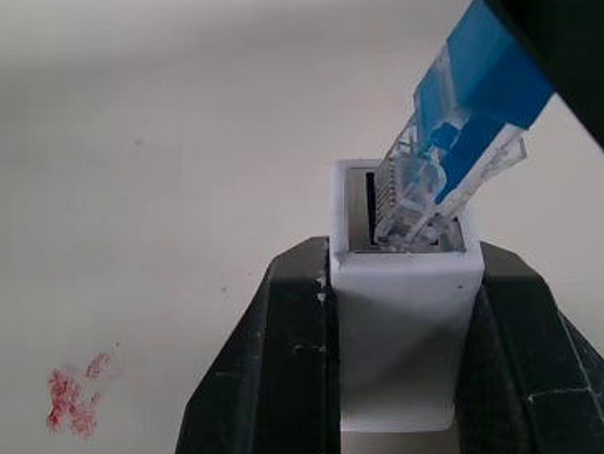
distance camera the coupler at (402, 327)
approximately 0.078 meters

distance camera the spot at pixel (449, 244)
approximately 0.077 meters

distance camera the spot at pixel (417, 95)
approximately 0.068 meters

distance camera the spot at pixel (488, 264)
approximately 0.078 meters

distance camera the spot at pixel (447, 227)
approximately 0.076 meters

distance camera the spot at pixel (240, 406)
approximately 0.064 meters

